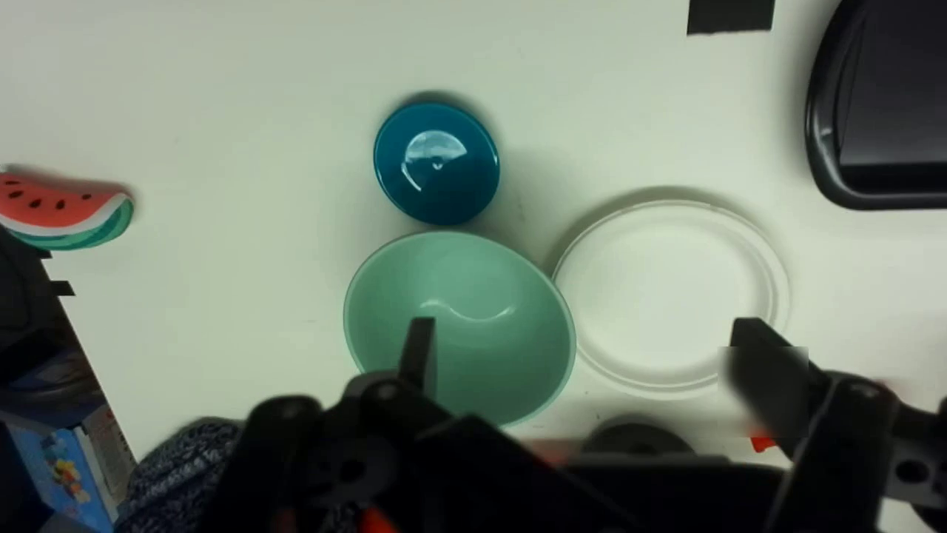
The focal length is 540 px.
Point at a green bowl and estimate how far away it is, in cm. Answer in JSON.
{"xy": [442, 275], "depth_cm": 44.3}
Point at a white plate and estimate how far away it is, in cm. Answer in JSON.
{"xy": [672, 269], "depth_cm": 41.6}
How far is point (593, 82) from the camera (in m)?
0.374
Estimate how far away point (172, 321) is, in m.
0.550
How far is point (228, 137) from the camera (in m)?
0.446
